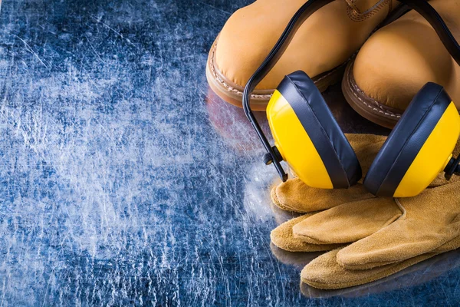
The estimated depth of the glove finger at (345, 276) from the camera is 74.9 cm.
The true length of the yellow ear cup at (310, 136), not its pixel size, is 9.4 cm.
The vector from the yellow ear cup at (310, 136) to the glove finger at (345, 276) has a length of 12.1 cm.
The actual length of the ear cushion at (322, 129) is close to 9.9 cm.
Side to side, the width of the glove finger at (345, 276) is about 3.1 cm.
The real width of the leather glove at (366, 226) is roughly 11.9 cm.
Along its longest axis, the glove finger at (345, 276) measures 11.2 cm.
